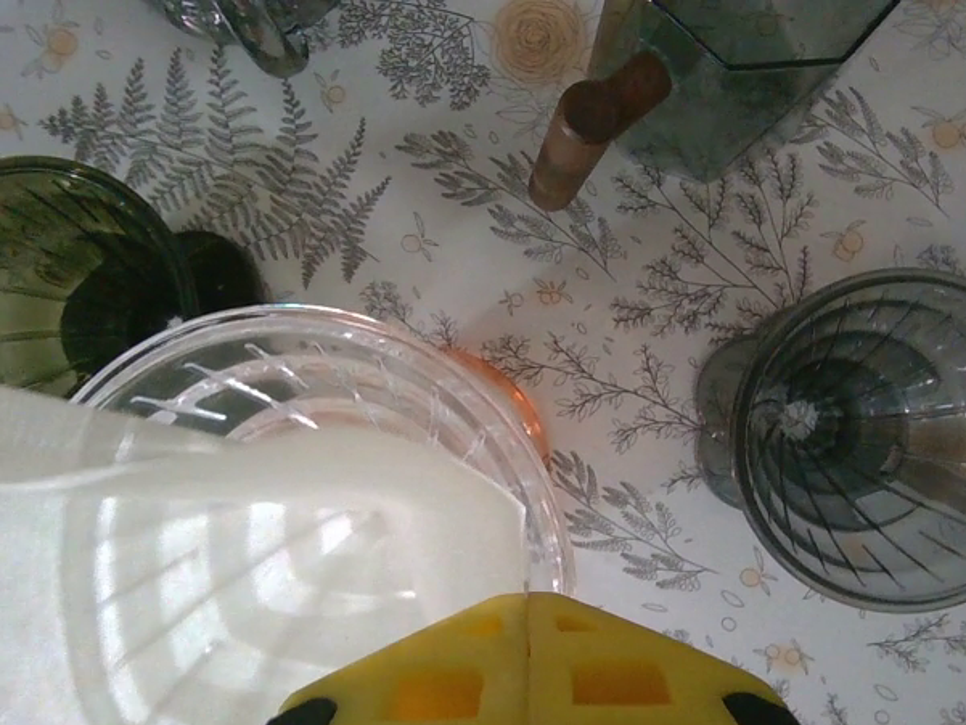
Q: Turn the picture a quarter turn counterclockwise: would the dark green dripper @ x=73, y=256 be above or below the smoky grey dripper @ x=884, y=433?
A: below
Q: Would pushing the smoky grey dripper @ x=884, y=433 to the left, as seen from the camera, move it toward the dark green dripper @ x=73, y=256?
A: yes
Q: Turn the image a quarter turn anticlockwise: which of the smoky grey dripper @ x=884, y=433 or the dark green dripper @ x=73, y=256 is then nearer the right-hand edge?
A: the smoky grey dripper
